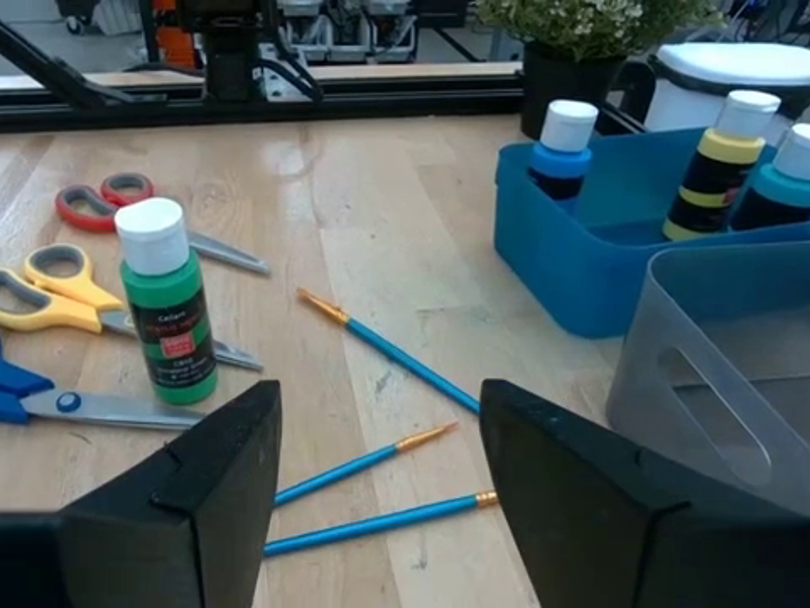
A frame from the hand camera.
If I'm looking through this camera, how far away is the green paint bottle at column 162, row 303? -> In camera coordinates, the green paint bottle at column 162, row 303 has a depth of 22.8cm.
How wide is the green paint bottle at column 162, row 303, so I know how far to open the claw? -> The green paint bottle at column 162, row 303 is approximately 3.2cm in width.
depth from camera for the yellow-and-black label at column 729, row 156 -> From where the picture was taken, the yellow-and-black label at column 729, row 156 is about 33.7cm away.
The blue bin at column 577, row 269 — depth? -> The distance from the camera to the blue bin at column 577, row 269 is 28.6cm.
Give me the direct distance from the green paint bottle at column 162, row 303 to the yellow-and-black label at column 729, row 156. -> The segment joining the green paint bottle at column 162, row 303 and the yellow-and-black label at column 729, row 156 has a length of 34.9cm.
